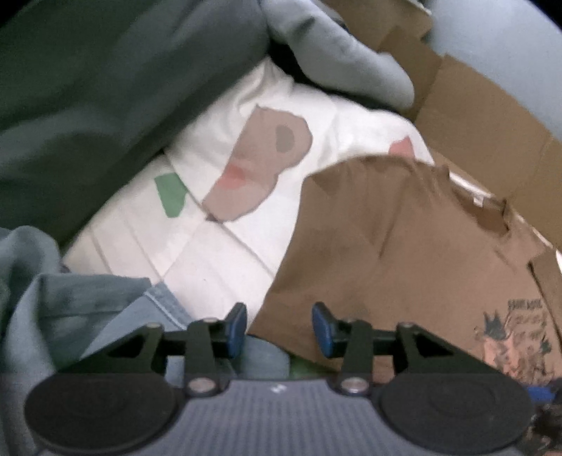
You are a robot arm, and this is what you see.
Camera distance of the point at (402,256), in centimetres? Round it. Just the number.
23

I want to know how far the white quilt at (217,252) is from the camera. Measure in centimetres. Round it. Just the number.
21

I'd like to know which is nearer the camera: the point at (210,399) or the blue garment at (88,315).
point at (210,399)

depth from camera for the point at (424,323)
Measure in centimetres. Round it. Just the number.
20

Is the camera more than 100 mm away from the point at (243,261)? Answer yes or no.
yes

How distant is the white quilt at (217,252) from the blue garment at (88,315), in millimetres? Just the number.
113

